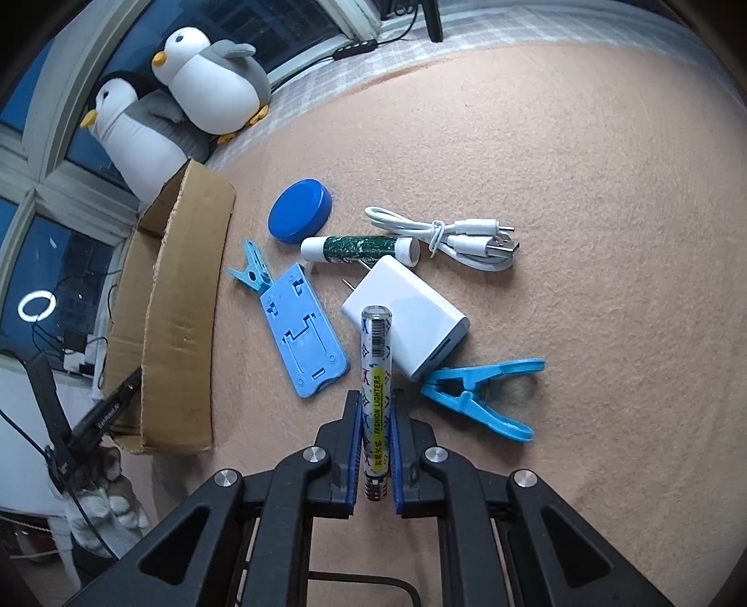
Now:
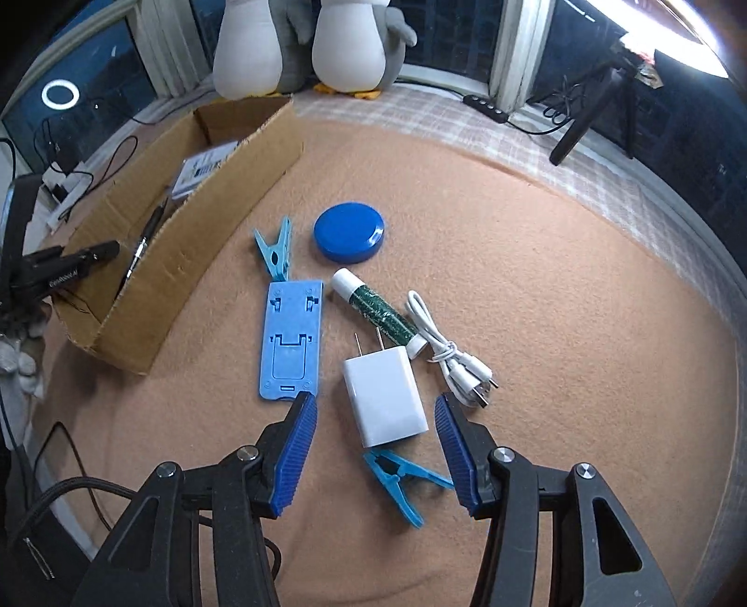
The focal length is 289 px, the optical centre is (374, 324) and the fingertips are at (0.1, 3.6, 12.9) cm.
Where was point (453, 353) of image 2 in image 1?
[443, 229]
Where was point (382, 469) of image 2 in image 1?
[449, 395]
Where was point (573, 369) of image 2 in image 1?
[585, 171]
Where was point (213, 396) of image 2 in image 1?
[269, 427]
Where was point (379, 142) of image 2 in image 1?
[287, 136]
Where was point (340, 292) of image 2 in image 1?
[315, 258]
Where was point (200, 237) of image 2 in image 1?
[187, 304]
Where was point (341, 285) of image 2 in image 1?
[311, 253]
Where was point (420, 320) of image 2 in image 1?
[391, 223]
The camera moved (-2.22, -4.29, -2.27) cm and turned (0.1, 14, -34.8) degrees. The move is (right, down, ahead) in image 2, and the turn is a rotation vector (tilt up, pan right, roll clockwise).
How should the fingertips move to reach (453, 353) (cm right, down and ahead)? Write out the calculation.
Same point in image 1: (443, 229)
Lens distortion: small
Without the rotation = (443, 229) rotated by (-0.1, -14, 34.8) degrees = (415, 267)
Disparity in y = 267 − 353 = -86 px
Pixels from centre = 267 − 324 = -57 px
Depth = (focal length × move down − pixels from centre × move ahead) / disparity = (289 × (-4.29) − (-57) × (-2.27)) / (-86) = (-1239.81 − 129.39) / (-86) = -1369.2 / (-86) = 15.9 cm
Right of the camera ≈ 4.5 cm
Down from the camera ≈ 1.7 cm
Offset = (right, down, depth) − fingertips = (4.5, 1.7, 15.9) − (0.1, 3.6, 12.9) = (4.4, -1.9, 3.0) cm
Is that point where the fingertips would close? no
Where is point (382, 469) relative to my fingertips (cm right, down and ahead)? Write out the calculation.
Same point in image 1: (449, 395)
Lens distortion: too large to triangulate
Depth by eye ≈ 13.9 cm
Right of the camera ≈ 0.4 cm
Down from the camera ≈ 7.7 cm
Offset = (right, down, depth) − fingertips = (0.4, 7.7, 13.9) − (0.1, 3.6, 12.9) = (0.3, 4.1, 1.0) cm
Is that point where the fingertips would close? no
